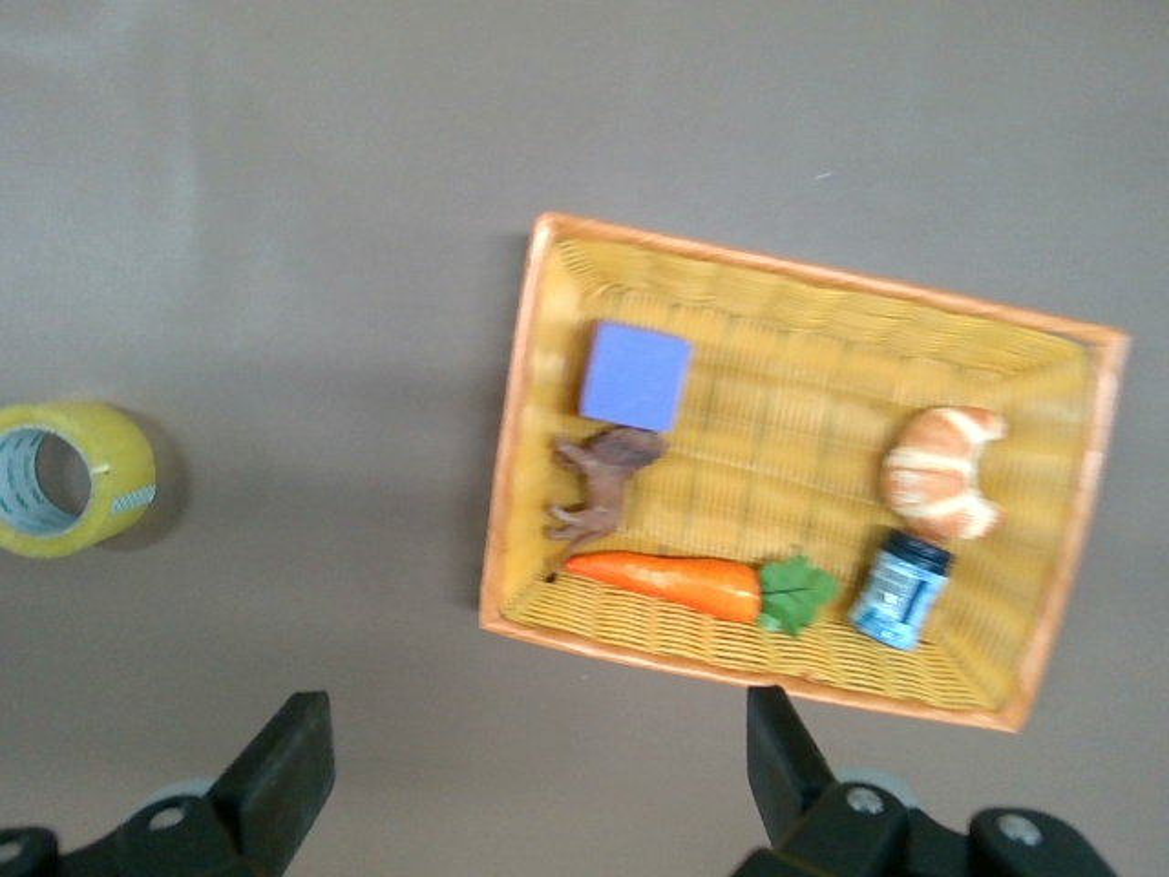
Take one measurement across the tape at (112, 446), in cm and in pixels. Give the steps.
Actual size ~ 10.6 cm
Opposite edges: (77, 402), (77, 550)
Size in pixels = 550 - 402 = 148 px
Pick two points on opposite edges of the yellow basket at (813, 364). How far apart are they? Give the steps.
Actual size ~ 39.8 cm
Opposite edges: (503, 420), (1083, 537)
Size in pixels = sqrt((1083 - 503)**2 + (537 - 420)**2) = 592 px
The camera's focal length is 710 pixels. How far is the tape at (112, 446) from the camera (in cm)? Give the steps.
Depth = focal length * actual size / size in pixels = 710 * 10.6 / 148 = 50.9 cm
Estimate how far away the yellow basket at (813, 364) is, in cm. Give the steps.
Depth = focal length * actual size / size in pixels = 710 * 39.8 / 592 = 47.7 cm
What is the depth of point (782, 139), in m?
0.503
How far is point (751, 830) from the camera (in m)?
0.568
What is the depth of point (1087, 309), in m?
0.517
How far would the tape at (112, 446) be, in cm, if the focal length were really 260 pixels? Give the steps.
Depth = focal length * actual size / size in pixels = 260 * 10.6 / 148 = 18.6 cm
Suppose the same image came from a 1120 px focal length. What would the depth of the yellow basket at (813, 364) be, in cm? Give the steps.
Depth = focal length * actual size / size in pixels = 1120 * 39.8 / 592 = 75.3 cm
